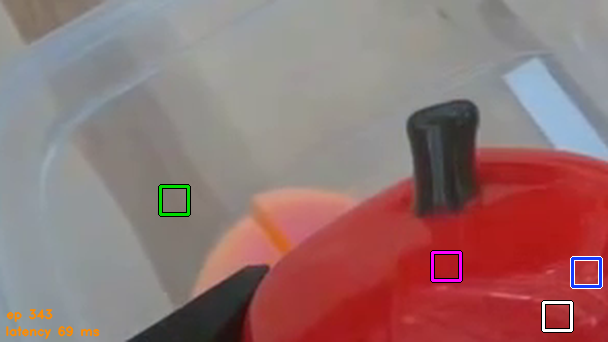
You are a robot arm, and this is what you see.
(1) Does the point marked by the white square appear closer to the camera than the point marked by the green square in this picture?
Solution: Yes.
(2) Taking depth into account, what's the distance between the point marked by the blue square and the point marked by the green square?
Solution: 15.5 cm.
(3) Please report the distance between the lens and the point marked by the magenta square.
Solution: 6.7 cm.
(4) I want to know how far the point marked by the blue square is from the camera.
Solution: 6.3 cm.
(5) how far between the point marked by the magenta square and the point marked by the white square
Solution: 1.2 cm.
